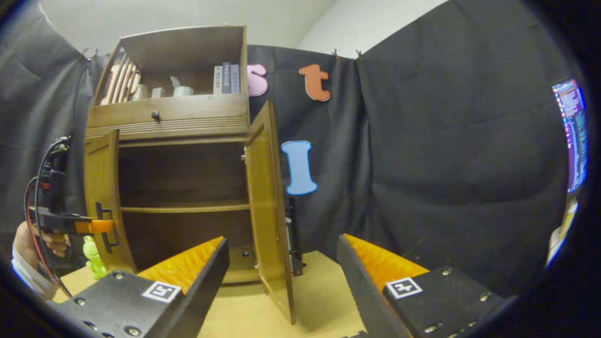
### Roughly how far is the brown wooden shoe cabinet near (170, 124) from the spot at pixel (246, 75) in the actual scene? Answer in millimetres. Roughly is fine. Tell me briefly.
330 millimetres

### Quick one: depth of the spot at pixel (400, 205)? Answer in millimetres. Roughly is fine. Tell me briefly.
It's 1008 millimetres away.

### Farther one, the spot at pixel (423, 205) or the brown wooden shoe cabinet near (170, 124)? Tell me briefly.
That would be the spot at pixel (423, 205).

### Now determine: the spot at pixel (215, 50) or the spot at pixel (246, 75), which is farther from the camera? Tell me briefly.
The spot at pixel (215, 50) lies farther out.

### Camera-to-spot at pixel (442, 217) range? Answer in millimetres. Roughly is fine. Tell me briefly.
Looks like 767 millimetres.

